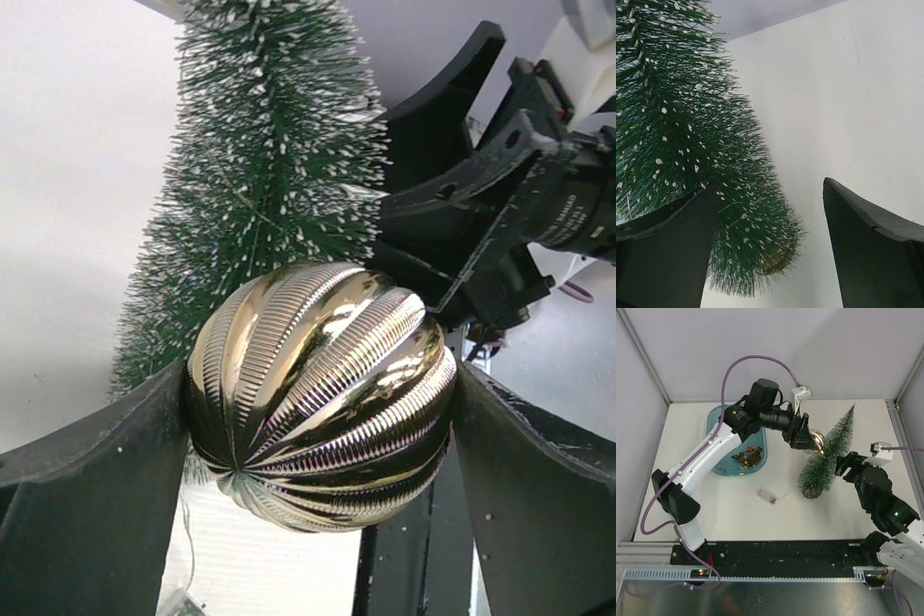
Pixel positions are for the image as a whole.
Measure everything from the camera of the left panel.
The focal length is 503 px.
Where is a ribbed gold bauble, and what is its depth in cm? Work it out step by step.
Pixel: (319, 392)
Endpoints: (321, 265), (321, 531)
Size in the image = 531 - 265 = 266 px
Real size ≈ 6.7 cm
Depth = focal length × real size / size in the image = 503 × 6.7 / 266 = 12.7 cm
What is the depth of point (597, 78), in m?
0.19
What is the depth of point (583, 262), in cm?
46.5
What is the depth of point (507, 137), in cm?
19.8
